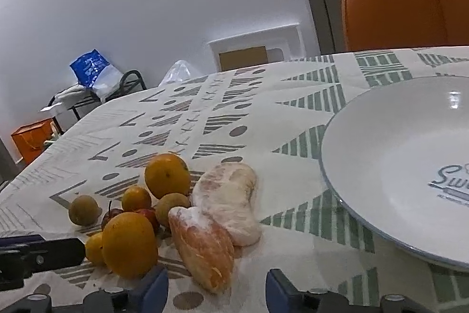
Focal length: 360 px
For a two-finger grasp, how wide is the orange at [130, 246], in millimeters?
about 36 millimeters
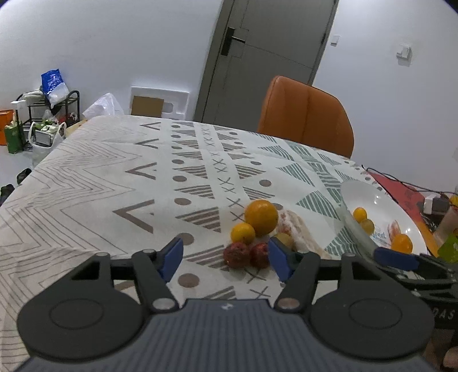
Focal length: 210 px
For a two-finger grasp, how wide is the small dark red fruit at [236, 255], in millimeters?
about 24 millimeters
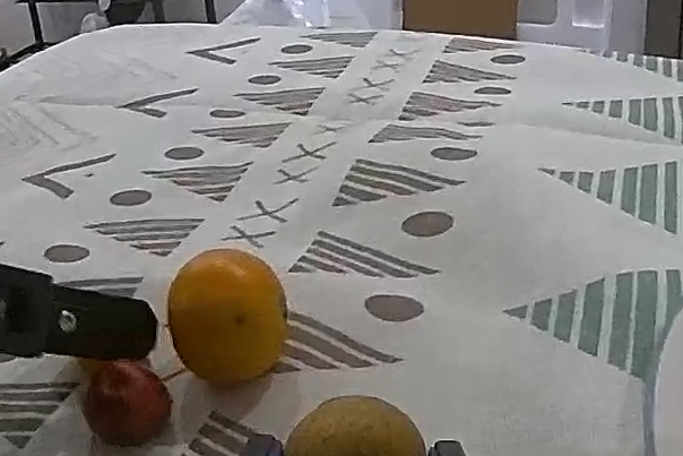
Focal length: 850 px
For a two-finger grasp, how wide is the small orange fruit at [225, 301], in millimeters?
about 34 millimeters
